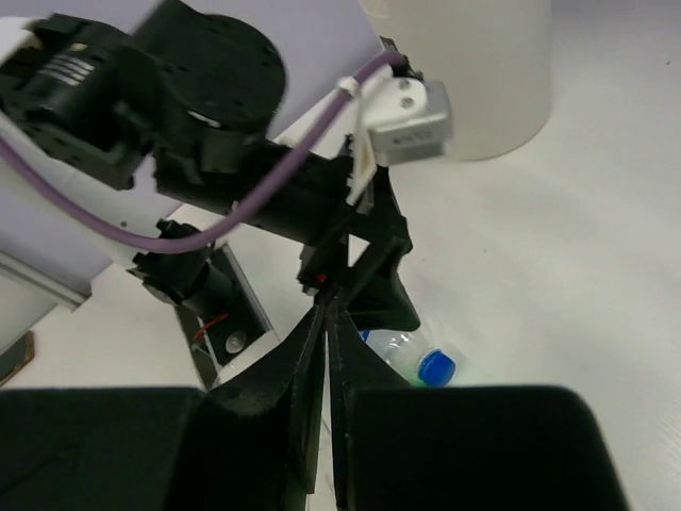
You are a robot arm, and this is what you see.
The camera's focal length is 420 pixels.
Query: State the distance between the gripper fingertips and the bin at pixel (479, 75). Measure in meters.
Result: About 0.354m
